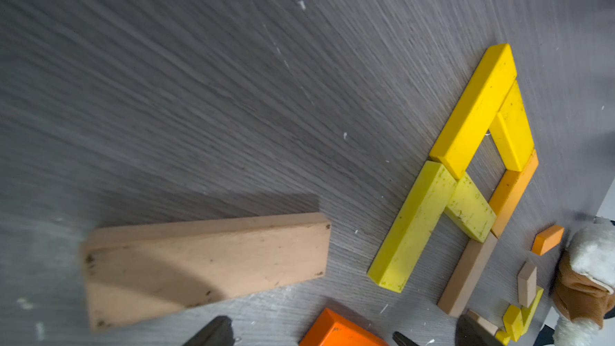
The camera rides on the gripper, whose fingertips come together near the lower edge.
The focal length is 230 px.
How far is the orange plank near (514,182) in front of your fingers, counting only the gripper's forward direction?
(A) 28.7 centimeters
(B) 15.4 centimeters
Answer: B
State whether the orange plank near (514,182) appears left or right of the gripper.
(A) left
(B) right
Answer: B
